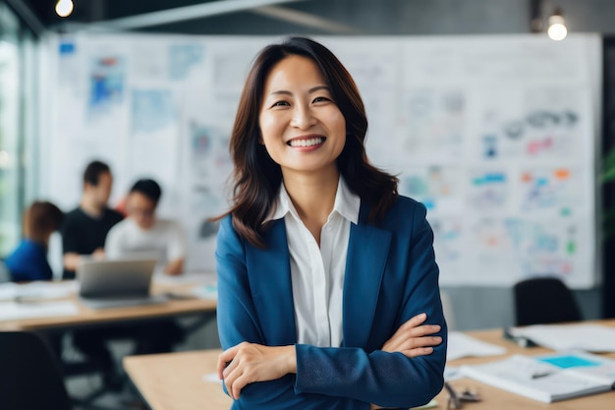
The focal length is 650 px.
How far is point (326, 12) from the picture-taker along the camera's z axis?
5473mm

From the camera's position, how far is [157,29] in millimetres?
5699

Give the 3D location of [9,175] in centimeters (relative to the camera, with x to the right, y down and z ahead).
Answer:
(-234, -23, 507)

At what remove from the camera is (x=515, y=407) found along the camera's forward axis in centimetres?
174

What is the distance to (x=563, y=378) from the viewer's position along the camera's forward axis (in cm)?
196

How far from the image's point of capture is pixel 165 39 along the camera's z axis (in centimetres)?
508

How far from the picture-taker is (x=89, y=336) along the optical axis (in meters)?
3.89

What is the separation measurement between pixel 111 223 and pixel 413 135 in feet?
7.73

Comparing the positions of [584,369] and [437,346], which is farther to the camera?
[584,369]

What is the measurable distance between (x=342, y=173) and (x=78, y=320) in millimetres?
1793

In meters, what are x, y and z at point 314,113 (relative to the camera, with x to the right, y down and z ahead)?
(0.02, -0.21, 1.48)

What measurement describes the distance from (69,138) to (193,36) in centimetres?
126

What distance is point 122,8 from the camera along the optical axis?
575cm

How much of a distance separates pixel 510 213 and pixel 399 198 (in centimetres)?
351

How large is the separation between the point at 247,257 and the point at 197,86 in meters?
3.73

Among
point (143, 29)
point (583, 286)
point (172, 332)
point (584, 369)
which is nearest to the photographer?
point (584, 369)

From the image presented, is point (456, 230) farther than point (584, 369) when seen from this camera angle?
Yes

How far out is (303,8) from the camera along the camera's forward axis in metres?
5.52

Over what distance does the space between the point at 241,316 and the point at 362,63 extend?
12.3 ft

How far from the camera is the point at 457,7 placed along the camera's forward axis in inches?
208

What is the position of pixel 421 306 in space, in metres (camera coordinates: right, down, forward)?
(0.27, 0.24, 1.53)

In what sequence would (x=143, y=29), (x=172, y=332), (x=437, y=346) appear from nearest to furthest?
(x=437, y=346) < (x=172, y=332) < (x=143, y=29)

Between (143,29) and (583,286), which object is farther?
(143,29)
